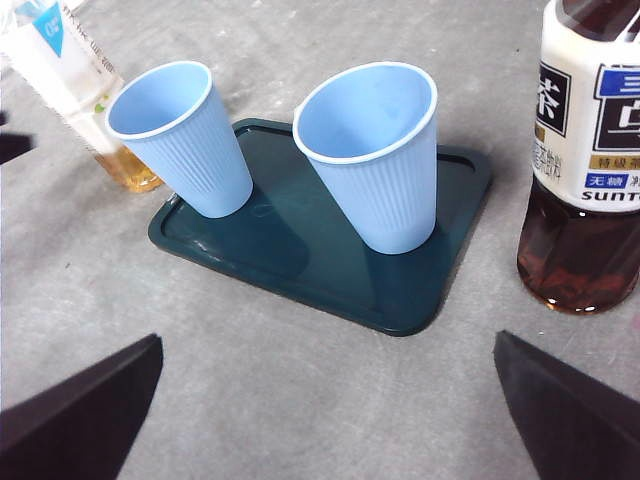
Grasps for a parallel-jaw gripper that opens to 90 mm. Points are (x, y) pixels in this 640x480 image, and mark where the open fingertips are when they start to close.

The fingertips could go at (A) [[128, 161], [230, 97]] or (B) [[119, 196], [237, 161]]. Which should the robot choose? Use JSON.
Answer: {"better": "A", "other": "slips"}

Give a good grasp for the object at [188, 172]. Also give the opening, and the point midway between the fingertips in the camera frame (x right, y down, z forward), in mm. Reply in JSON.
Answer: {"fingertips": [[128, 160], [229, 95]], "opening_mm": 90, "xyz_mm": [-112, -84, 343]}

